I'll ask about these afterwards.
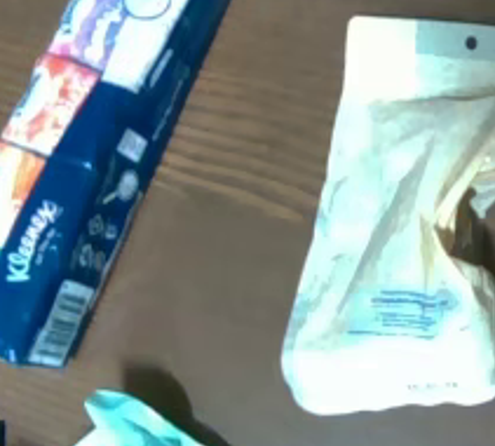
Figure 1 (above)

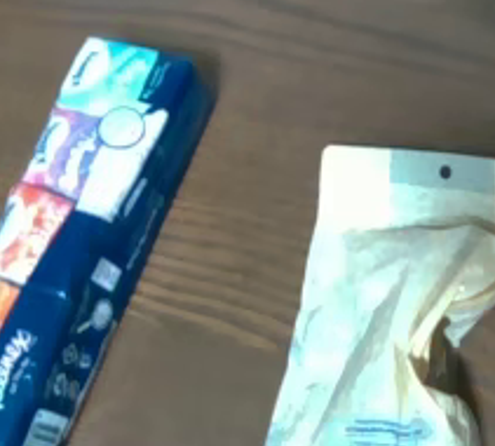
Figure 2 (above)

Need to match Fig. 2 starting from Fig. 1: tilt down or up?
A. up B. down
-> A
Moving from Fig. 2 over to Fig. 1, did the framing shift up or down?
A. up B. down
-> B
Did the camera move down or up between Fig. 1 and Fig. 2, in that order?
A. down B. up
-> B
